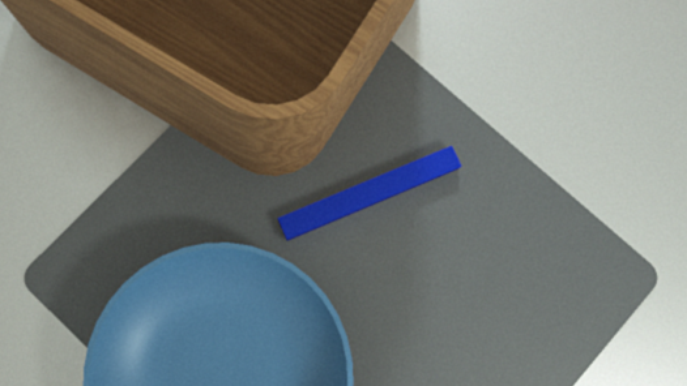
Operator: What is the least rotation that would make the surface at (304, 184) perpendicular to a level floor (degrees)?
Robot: 90°.
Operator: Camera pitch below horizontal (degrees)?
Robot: 76°.
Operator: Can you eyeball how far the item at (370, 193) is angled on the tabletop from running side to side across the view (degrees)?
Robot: 24°.
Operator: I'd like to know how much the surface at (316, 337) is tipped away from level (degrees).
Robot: 40°.
